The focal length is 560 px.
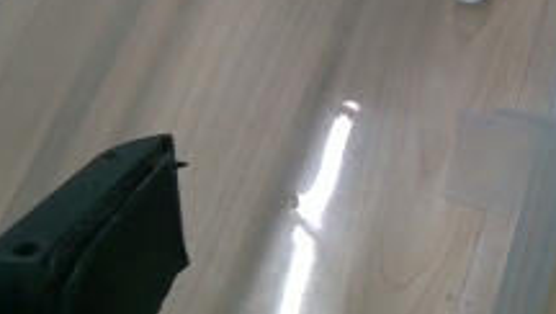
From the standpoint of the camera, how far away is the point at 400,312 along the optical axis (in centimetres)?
19.5

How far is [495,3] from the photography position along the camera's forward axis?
0.705 ft

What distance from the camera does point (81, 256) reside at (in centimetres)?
7.1

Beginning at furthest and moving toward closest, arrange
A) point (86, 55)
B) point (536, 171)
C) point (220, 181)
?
point (86, 55) → point (220, 181) → point (536, 171)

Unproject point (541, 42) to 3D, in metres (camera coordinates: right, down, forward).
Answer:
(0.104, -0.045, 0.206)

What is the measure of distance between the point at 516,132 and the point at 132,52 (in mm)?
162

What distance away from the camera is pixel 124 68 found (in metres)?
0.247

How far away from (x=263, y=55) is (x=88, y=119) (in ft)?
0.255

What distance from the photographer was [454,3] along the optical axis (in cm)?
21.9

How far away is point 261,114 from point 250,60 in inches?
0.97

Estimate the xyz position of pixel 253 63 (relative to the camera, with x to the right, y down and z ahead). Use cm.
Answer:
(-0.9, -3.9, 23.3)

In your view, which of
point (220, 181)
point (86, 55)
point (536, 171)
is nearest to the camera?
point (536, 171)

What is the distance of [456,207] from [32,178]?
0.170m

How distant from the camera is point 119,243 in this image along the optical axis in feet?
0.262

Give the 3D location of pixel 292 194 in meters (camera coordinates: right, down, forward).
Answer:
(0.006, 0.014, 0.216)

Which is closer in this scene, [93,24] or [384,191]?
[384,191]

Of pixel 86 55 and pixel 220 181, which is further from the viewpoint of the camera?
pixel 86 55

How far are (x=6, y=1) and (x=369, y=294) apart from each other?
0.211 metres

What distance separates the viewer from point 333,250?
8.12 inches

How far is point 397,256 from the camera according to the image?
0.657 ft

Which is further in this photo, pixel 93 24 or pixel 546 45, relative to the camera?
pixel 93 24

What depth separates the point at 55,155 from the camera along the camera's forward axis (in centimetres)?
24.3

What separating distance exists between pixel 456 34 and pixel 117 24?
0.482 feet
